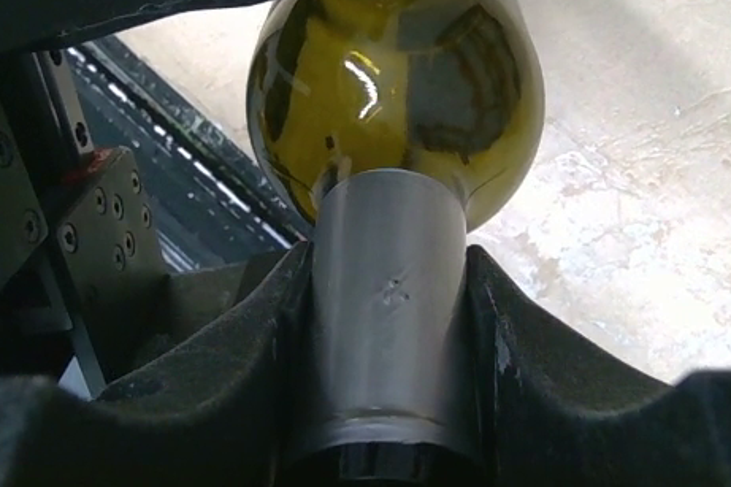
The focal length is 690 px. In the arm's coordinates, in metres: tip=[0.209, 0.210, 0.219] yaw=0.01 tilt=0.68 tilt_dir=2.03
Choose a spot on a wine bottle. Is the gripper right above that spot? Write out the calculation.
Wine bottle: at (395, 76)
Where the gripper would land: (535, 99)
Error right in the picture ≈ -0.002 m
Error up in the picture ≈ 0.038 m
Picture right, in the arm's axes = (cos(yaw), sin(yaw)) = (cos(0.01), sin(0.01)) = (1.000, 0.010)
Picture up, in the arm's axes = (-sin(yaw), cos(yaw)) = (-0.010, 1.000)
Move = error right × picture right + error up × picture up = -0.002 × (1.000, 0.010) + 0.038 × (-0.010, 1.000) = (-0.002, 0.038) m
Goal = tip + move = (0.209, 0.210) + (-0.002, 0.038) = (0.207, 0.248) m
Length of the move = √((-0.002)² + 0.038²) = 0.038 m
Lined up (within 0.02 m)? 0.038 ≥ 0.02, so no
